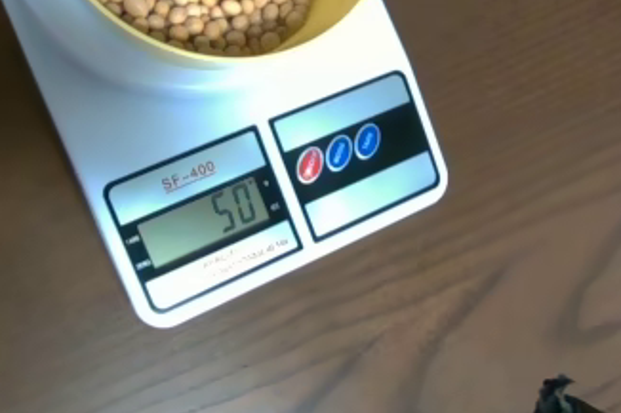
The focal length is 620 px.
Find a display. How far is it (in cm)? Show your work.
Position in the image: (216, 217)
Endpoints: (146, 246), (262, 197)
Span in the image = √((262 - 146)² + (246 - 197)²) = 126 px
Physical span ≈ 5.1 cm
Distance = focal length · physical span / span in the image = 620 · 5.1 / 126 = 25.1 cm
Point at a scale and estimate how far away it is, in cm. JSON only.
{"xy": [248, 164], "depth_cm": 25.3}
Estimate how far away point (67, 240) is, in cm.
25.3
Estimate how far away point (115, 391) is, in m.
0.252
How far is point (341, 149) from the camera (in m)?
0.265
